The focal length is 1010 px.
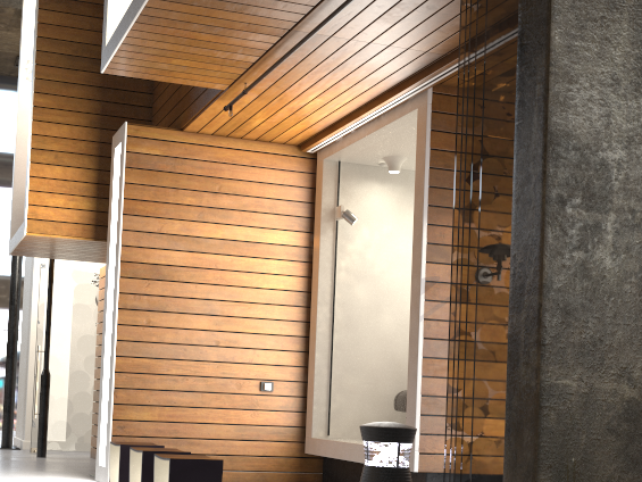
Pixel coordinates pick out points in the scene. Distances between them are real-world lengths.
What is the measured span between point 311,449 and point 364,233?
78.0 inches

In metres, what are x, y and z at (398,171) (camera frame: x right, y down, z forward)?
(0.66, -0.59, 8.93)

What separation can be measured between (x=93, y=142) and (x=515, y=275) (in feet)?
24.5

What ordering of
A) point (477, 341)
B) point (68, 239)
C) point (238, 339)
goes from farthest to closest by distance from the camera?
point (68, 239) → point (238, 339) → point (477, 341)

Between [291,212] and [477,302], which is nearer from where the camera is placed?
[477,302]

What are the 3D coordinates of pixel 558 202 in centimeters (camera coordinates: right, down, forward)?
(61, -9, 269)

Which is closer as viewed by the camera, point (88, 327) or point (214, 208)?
point (214, 208)

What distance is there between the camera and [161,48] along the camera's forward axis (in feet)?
22.2

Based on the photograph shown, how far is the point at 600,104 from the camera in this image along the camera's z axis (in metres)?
2.77

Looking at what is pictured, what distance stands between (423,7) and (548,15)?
133 inches

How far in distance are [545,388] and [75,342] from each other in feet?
34.5

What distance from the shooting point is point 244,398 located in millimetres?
8673

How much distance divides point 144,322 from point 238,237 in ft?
3.71

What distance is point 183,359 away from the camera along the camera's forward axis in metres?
8.53

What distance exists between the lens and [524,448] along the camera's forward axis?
262 cm

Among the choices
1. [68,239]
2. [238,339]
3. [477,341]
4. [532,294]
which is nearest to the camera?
[532,294]

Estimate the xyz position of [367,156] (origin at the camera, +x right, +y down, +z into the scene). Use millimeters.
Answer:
(393, -721, 8923)

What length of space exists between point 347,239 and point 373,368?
46.2 inches

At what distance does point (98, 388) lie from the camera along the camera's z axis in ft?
37.6

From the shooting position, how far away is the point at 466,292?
4.63 metres

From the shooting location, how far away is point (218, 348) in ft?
28.4

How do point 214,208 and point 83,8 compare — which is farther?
point 83,8

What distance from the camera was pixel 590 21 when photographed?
2.80 m
